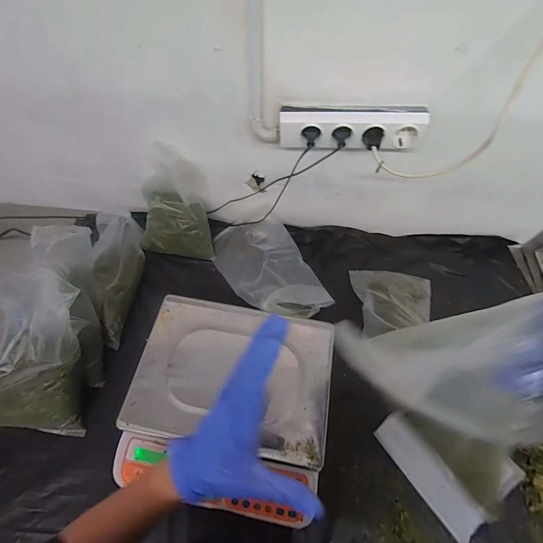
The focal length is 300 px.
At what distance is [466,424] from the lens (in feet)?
0.606

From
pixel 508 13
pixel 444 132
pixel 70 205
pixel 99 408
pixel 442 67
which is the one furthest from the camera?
pixel 70 205

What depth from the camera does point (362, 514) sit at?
0.503 metres

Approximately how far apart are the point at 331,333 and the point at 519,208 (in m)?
0.558

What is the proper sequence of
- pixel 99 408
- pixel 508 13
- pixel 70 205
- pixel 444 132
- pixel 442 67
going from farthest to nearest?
pixel 70 205 > pixel 99 408 > pixel 444 132 > pixel 442 67 > pixel 508 13

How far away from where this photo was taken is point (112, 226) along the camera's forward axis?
0.640 m

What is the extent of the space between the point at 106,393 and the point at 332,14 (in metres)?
0.741

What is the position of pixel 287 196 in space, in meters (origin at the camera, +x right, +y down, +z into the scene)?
(0.037, -0.172, 0.683)

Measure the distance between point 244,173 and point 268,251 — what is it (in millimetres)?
192

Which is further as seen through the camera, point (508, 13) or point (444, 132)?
point (444, 132)

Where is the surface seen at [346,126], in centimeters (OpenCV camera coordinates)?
(12.5, -24.3, 49.8)

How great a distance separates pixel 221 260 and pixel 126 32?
1.460ft

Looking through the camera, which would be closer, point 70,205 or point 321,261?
point 321,261

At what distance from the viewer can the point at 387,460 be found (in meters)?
0.540

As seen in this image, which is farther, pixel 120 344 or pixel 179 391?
pixel 120 344

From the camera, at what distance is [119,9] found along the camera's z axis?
0.420m

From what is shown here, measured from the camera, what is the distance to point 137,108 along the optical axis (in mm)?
557

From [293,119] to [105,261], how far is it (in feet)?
1.576

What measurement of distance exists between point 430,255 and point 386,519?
55.9 centimetres

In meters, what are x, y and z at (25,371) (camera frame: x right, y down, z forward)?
(-0.404, 0.163, 0.488)

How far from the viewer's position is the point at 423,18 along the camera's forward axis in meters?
0.405

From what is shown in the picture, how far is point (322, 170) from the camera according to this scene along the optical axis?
0.615 metres

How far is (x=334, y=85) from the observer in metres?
0.484
